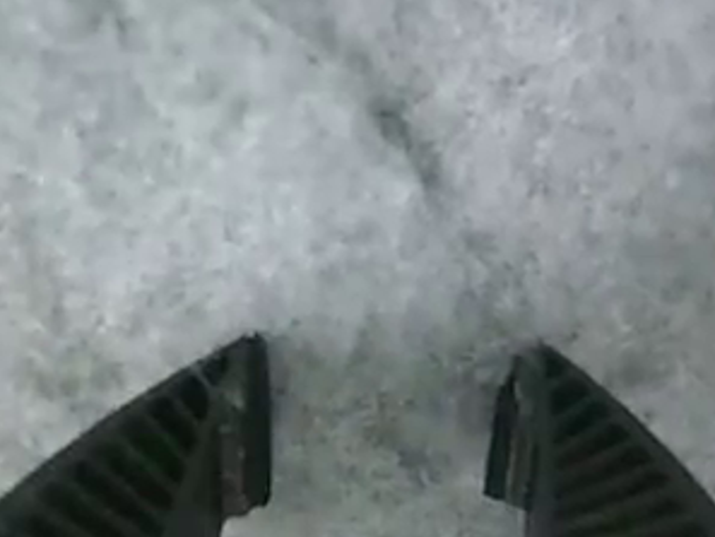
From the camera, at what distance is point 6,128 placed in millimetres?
113

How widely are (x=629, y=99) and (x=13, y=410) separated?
7.6 cm

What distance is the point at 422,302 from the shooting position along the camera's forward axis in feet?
0.40

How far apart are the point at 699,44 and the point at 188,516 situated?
72mm

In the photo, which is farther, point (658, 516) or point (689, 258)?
point (689, 258)

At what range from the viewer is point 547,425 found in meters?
0.11

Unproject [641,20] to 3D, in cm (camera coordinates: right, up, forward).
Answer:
(3.1, 2.7, 11.6)

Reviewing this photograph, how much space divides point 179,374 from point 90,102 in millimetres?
30

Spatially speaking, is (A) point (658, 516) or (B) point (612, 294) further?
(B) point (612, 294)

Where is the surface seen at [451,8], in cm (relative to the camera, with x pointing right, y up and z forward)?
(1.0, 2.8, 11.4)

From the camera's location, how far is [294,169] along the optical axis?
4.59 inches

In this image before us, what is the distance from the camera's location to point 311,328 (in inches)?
4.81

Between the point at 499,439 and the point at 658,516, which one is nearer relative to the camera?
the point at 658,516

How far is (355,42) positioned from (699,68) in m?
0.04

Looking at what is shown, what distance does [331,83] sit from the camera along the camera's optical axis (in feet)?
0.38

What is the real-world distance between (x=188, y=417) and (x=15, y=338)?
25mm

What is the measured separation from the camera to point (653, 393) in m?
0.13

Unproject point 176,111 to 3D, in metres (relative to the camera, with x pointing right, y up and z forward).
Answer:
(-0.019, 0.017, 0.114)

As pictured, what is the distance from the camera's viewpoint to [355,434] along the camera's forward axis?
0.13m

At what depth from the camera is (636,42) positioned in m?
0.12
